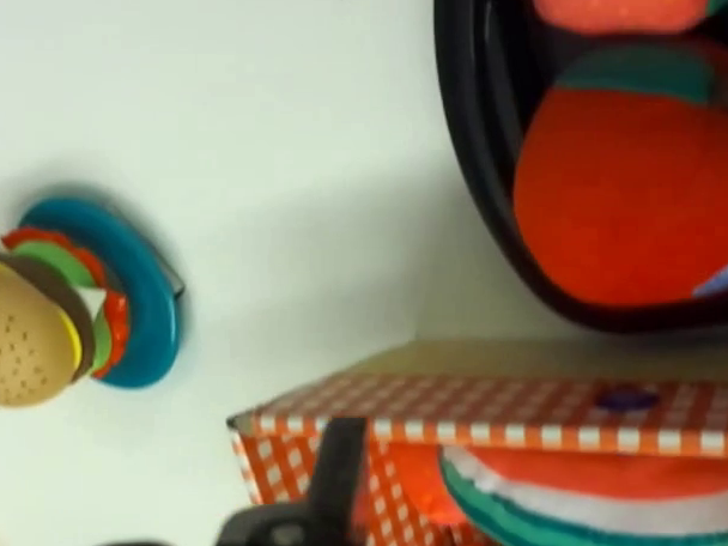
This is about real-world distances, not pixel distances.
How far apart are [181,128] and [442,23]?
0.477 ft

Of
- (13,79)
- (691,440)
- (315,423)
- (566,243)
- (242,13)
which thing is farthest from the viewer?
(13,79)

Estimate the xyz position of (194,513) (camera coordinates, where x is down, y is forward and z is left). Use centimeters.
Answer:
(13.3, 48.7, 9.3)

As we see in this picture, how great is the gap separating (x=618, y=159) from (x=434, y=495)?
0.15 m

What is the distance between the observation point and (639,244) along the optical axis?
23.3 centimetres

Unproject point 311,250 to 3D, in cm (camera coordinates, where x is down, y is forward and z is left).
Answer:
(-0.9, 37.7, 2.2)

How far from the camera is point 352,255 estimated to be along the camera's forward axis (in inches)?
14.52

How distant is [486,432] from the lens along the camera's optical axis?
0.25 meters

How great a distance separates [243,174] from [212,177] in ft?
0.06

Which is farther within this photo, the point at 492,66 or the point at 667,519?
the point at 492,66

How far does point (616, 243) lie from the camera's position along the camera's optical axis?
237 mm

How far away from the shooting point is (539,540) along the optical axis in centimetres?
26.0

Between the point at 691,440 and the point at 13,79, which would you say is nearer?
the point at 691,440

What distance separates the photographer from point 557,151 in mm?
244

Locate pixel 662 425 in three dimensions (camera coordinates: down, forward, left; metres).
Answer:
(0.041, 0.226, -0.080)

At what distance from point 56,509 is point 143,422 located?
12.1cm

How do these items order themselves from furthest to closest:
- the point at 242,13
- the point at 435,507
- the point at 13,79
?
the point at 13,79, the point at 242,13, the point at 435,507

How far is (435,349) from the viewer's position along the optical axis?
13.98 inches

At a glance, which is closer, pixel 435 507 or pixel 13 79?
pixel 435 507

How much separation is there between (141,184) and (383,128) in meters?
0.13

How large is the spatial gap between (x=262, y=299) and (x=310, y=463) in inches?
4.04

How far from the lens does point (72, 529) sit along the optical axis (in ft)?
1.79

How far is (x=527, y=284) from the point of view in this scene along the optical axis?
1.002ft
